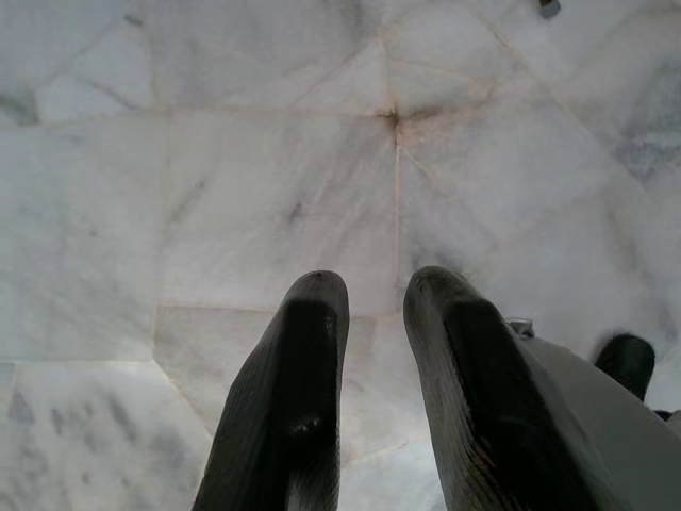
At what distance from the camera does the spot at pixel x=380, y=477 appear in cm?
67.3 cm

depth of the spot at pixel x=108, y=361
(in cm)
70.8 cm

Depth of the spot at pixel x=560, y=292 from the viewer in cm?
68.0 cm

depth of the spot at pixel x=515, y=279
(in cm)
68.4 cm

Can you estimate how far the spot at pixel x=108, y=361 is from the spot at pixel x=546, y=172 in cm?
78.0 cm

